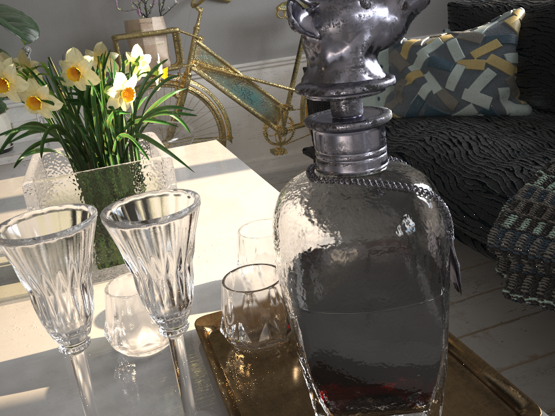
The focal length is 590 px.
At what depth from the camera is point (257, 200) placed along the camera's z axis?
1.17 m

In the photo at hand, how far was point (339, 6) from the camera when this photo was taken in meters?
0.42

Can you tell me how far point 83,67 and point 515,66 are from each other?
5.33ft

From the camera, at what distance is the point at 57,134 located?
866mm

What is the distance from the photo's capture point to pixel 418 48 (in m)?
2.12

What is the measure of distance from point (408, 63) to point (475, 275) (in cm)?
81

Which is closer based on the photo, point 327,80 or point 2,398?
point 327,80

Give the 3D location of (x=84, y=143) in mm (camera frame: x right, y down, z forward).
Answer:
(-297, -100, 905)

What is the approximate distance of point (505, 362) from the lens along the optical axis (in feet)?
4.68

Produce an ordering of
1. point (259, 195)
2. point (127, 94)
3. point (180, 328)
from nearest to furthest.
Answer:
point (180, 328) < point (127, 94) < point (259, 195)

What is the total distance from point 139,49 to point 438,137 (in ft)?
3.85

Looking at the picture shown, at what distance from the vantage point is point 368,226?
17.1 inches

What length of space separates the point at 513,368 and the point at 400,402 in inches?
40.6

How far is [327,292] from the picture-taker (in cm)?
45

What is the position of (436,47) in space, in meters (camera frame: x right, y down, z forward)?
(0.57, -0.58, 2.08)

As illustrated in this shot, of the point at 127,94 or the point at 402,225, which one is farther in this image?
the point at 127,94

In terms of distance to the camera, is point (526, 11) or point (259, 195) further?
point (526, 11)

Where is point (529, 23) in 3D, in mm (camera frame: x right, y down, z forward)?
(867, -637, 1992)

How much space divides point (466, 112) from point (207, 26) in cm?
144

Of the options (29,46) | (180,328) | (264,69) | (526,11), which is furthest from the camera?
(264,69)

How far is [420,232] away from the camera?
17.5 inches

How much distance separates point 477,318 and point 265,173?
1735 mm

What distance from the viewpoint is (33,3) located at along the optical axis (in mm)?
2616
